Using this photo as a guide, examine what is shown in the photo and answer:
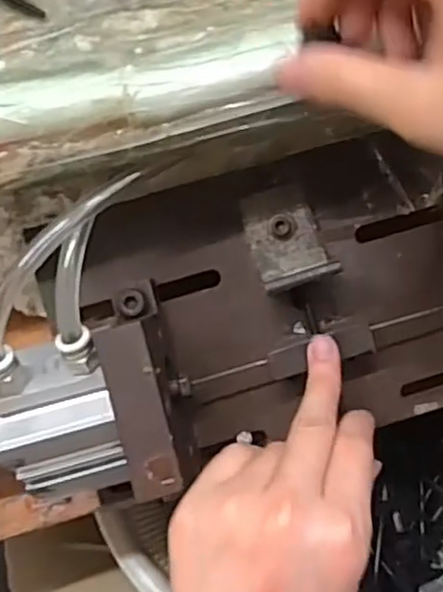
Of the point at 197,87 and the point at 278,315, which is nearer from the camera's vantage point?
the point at 197,87

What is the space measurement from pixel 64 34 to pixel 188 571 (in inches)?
8.52

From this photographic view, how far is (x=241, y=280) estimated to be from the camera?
339 mm

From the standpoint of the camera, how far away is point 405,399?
33.7cm

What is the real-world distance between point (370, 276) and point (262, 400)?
3.32 inches

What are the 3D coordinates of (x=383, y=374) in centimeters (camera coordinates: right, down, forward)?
(8.4, 4.0, 33.8)

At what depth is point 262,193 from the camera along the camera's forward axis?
33.7 centimetres

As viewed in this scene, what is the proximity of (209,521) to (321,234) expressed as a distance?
15.5 cm

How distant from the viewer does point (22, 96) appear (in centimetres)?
25.5

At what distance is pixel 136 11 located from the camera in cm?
28.1

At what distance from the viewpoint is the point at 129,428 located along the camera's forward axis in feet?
0.898

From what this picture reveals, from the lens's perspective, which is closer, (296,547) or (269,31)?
(296,547)

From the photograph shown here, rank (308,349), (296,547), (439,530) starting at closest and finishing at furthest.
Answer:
(296,547)
(308,349)
(439,530)

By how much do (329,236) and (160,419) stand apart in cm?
12.9

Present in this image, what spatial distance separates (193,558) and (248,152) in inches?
8.04

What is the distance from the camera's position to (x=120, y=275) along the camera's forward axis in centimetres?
34.0

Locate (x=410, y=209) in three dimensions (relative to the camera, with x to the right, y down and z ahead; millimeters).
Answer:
(98, -45, 333)

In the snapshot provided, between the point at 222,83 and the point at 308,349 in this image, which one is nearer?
the point at 222,83

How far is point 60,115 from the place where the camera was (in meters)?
0.253

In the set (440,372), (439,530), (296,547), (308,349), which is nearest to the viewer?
(296,547)

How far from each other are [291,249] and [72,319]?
4.51 inches

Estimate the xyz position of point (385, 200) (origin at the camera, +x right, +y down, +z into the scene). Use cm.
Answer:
(8.6, -5.0, 33.5)

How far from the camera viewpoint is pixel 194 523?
246 millimetres
